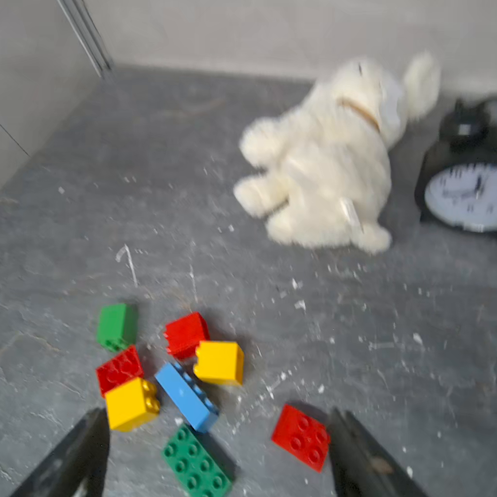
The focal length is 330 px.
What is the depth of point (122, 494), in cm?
30.9
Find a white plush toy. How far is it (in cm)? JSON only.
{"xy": [321, 148], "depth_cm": 30.3}
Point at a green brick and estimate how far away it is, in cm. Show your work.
Location: (204, 479)
Opposite edges: (180, 482), (211, 457)
Size in the image = √((211 - 180)² + (482 - 457)²) = 40 px
Physical size ≈ 3.3 cm
Distance from the camera = focal length × physical size / size in the image = 330 × 3.3 / 40 = 27.2 cm
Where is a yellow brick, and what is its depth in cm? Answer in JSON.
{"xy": [132, 402], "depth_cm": 31.8}
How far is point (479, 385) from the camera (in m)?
0.28
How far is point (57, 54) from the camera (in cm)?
73.8
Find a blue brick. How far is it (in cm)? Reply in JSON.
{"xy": [200, 414], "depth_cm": 29.7}
